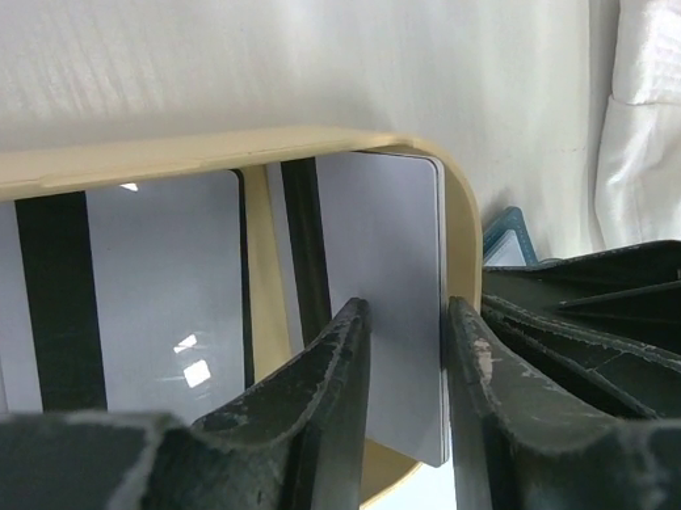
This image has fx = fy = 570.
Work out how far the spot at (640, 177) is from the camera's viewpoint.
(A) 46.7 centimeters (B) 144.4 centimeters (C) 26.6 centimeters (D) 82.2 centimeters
(C) 26.6 centimeters
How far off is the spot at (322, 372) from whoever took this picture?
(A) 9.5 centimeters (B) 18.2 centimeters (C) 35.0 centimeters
(A) 9.5 centimeters
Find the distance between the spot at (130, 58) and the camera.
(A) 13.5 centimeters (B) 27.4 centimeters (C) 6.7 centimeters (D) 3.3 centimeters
(A) 13.5 centimeters
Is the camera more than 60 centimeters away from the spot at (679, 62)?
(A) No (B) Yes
(A) No
